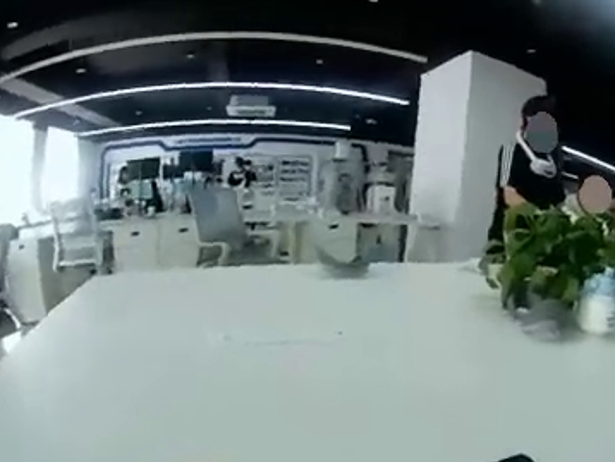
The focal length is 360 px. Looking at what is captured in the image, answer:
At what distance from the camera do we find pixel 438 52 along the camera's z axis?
10.906 feet

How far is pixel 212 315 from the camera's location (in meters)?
0.732

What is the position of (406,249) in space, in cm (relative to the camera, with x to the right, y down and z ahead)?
(94.8, 17.6, 340.2)

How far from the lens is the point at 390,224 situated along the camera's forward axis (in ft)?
10.478

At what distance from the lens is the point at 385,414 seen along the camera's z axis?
387mm

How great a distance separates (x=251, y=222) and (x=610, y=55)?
3.557 metres

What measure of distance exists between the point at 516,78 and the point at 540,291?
304.8 cm

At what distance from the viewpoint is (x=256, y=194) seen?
346.7 cm

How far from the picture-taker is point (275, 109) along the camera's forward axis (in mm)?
5631

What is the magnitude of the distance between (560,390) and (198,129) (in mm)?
6049

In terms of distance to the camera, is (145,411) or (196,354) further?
(196,354)

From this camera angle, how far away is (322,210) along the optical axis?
3.170m

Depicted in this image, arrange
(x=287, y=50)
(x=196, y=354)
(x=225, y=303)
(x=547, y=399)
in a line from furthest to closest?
(x=287, y=50), (x=225, y=303), (x=196, y=354), (x=547, y=399)

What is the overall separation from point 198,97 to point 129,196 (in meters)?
1.760

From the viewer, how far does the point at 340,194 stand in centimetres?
352.4

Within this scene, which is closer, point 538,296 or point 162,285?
point 538,296

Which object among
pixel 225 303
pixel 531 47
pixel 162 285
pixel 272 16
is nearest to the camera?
pixel 225 303

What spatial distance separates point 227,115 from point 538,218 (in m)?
5.594

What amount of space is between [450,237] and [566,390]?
2828mm

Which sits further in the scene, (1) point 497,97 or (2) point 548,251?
(1) point 497,97

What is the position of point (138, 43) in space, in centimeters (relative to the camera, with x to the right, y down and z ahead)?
(-196.8, -210.2, 331.5)

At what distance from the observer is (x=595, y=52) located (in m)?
2.282

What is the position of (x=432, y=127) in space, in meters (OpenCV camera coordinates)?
(1.202, -1.089, 3.452)
